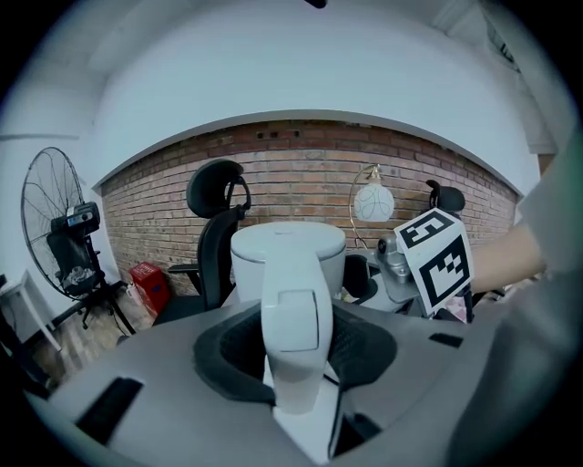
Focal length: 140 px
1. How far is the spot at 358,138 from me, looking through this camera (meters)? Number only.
0.596
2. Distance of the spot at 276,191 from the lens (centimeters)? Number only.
69.9
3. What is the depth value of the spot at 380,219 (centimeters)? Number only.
37.6
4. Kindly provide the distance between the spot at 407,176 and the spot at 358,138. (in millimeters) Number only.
358
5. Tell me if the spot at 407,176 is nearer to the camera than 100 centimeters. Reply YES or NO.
YES
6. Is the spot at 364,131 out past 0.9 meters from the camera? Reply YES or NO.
NO
